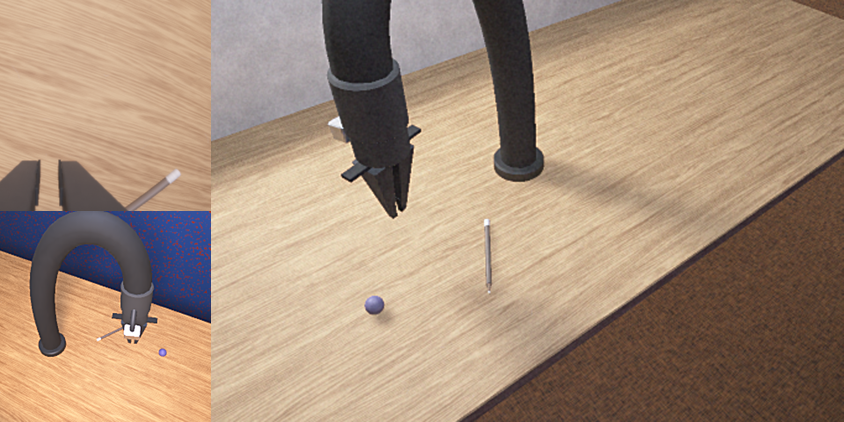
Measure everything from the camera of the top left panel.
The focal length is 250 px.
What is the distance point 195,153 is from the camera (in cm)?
23.8

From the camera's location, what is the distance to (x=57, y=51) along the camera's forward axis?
0.627 ft

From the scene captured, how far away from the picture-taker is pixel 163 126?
0.22 metres

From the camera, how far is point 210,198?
0.843ft

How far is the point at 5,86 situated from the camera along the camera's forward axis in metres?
0.19
